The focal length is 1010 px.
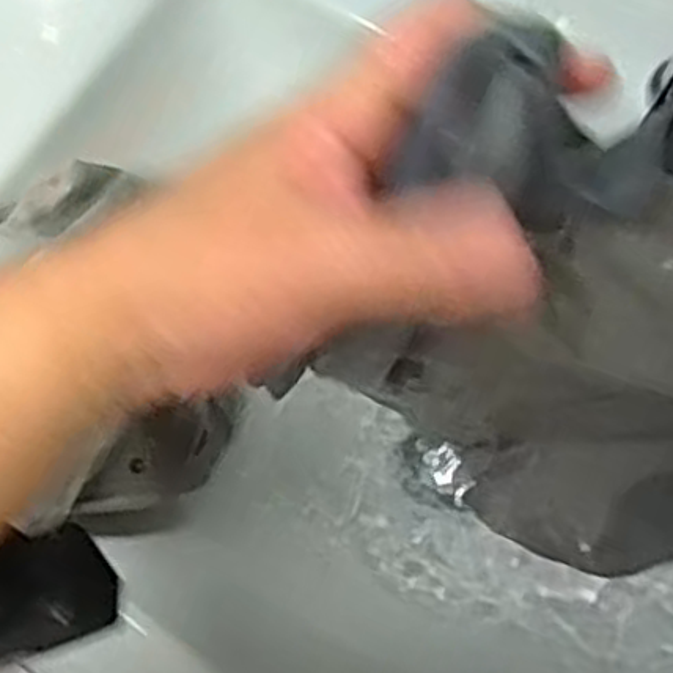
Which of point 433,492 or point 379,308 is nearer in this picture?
point 379,308

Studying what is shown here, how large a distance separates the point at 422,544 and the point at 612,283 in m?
0.33

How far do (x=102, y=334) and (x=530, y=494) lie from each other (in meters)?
0.30

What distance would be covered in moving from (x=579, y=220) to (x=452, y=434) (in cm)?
22.9

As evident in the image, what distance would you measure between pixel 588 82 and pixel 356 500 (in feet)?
1.23

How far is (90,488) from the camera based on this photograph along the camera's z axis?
0.55 m

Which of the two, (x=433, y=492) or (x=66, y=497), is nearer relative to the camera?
(x=66, y=497)

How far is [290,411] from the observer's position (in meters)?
0.64

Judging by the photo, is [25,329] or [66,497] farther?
[66,497]

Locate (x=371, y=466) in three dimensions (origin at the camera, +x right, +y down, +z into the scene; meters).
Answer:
(0.021, 0.078, 0.632)

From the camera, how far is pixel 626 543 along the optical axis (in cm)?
45.3

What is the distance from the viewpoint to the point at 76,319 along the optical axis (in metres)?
0.26

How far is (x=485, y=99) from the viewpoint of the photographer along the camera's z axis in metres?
0.24

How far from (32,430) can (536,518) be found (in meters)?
0.30

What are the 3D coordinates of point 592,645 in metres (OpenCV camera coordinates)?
(0.145, 0.175, 0.618)

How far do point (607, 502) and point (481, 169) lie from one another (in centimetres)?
26.1

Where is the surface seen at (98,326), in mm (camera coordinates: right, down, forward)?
(-61, -3, 254)

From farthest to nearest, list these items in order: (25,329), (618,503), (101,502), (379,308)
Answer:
(101,502) → (618,503) → (25,329) → (379,308)

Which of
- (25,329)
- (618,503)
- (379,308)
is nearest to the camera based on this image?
(379,308)

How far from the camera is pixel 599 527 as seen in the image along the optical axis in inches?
18.42

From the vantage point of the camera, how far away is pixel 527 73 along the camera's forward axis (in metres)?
0.23

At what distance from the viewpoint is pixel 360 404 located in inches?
25.32

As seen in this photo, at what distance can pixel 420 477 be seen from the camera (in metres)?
0.62
